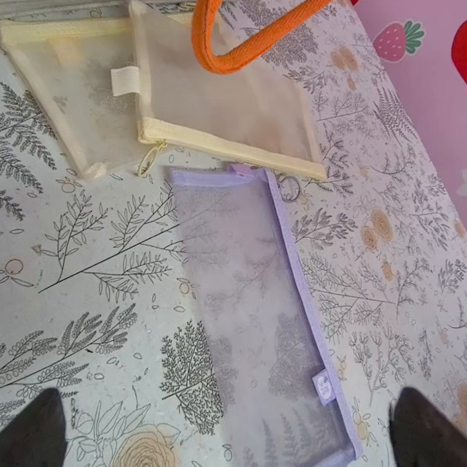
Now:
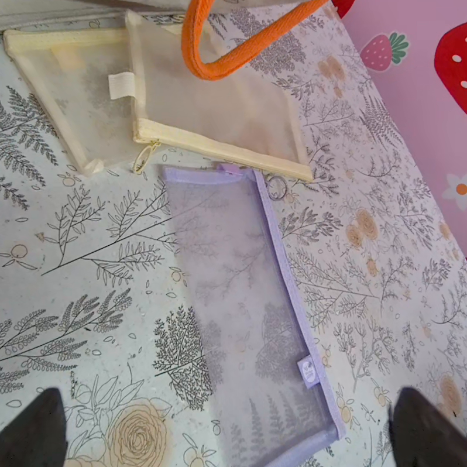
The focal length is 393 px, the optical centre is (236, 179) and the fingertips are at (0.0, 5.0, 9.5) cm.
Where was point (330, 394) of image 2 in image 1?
[346, 409]
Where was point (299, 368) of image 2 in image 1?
[315, 383]
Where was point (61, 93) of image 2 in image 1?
[59, 89]
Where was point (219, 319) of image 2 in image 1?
[229, 334]
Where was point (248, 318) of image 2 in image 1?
[260, 330]
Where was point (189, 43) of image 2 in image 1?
[200, 33]
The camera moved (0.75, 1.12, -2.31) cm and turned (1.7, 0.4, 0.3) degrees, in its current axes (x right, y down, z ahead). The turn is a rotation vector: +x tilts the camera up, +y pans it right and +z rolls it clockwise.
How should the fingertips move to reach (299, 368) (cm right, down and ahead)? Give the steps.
In image 1: (315, 383)
Lens distortion: small
Without the rotation = (315, 383) rotated by (-1.7, -0.4, -0.3) degrees = (315, 397)
Parallax in y = 397 − 368 = 29 px
Pixels from centre = 397 − 179 = 218 px
Depth = (focal length × move down − pixels from centre × move ahead) / parallax = (393 × 1.12 − 218 × (-2.31)) / 29 = (440.16 − (-503.58)) / 29 = 943.74 / 29 = 32.5 cm
Right of the camera ≈ 5.3 cm
Down from the camera ≈ 14.7 cm
Offset = (right, down, depth) − fingertips = (5.3, 14.7, 32.5) − (0.0, 5.0, 9.5) = (5.3, 9.7, 23.0) cm
Would the fingertips close on that exact spot? no
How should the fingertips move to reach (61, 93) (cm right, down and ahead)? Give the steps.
In image 1: (59, 89)
Lens distortion: small
Without the rotation = (59, 89) rotated by (-1.7, -0.4, -0.3) degrees = (56, 102)
Parallax in y = 102 − 93 = 9 px, too small to triangulate
Estimated depth ≈ 30.0 cm
Right of the camera ≈ -13.4 cm
Down from the camera ≈ -6.2 cm
Offset = (right, down, depth) − fingertips = (-13.4, -6.2, 30.0) − (0.0, 5.0, 9.5) = (-13.4, -11.2, 20.5) cm
Would the fingertips close on that exact spot? no
